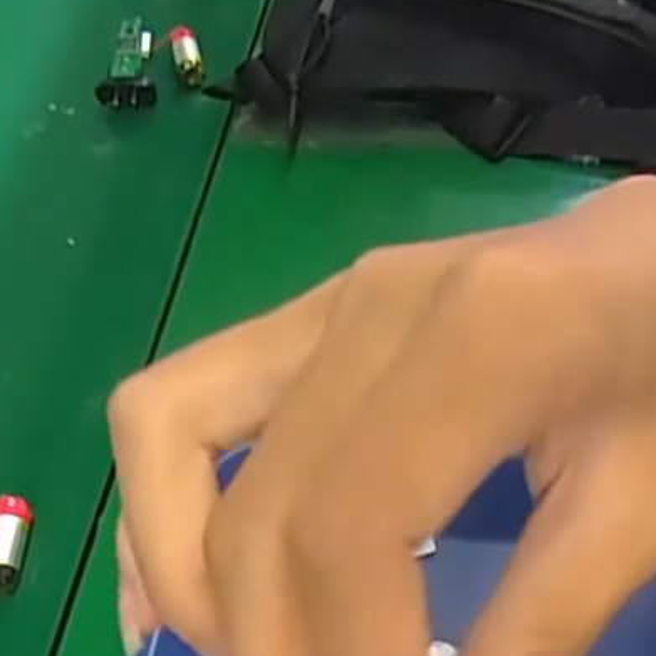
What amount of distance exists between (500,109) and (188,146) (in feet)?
0.559

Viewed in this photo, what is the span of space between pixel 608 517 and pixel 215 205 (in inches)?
16.43

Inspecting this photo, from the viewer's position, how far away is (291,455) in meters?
0.148

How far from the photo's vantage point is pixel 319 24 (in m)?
0.504

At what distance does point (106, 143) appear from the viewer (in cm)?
55.5

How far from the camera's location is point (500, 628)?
0.524ft

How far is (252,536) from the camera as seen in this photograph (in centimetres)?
14.5

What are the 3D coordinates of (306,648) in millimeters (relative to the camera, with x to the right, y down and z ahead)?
(-3, 48, 143)

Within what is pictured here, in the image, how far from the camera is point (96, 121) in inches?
22.25

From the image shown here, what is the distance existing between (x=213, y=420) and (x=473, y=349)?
0.048 m

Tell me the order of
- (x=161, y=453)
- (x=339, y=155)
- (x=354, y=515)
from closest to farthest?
1. (x=354, y=515)
2. (x=161, y=453)
3. (x=339, y=155)

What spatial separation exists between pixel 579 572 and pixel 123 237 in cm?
38.7

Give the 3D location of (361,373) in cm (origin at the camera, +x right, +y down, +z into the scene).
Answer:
(0.5, 0.7, 14.9)

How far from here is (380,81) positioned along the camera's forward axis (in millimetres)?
515

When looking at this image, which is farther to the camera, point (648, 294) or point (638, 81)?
point (638, 81)

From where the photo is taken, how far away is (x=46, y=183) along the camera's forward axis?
53.4 centimetres

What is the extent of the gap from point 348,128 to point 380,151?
2.1cm

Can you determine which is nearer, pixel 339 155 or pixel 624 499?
pixel 624 499

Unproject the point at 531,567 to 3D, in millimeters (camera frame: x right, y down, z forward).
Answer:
(34, 40, 163)

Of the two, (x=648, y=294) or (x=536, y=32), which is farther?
(x=536, y=32)

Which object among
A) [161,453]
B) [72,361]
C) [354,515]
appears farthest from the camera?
[72,361]

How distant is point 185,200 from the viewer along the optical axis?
1.724 feet

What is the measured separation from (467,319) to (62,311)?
375 millimetres
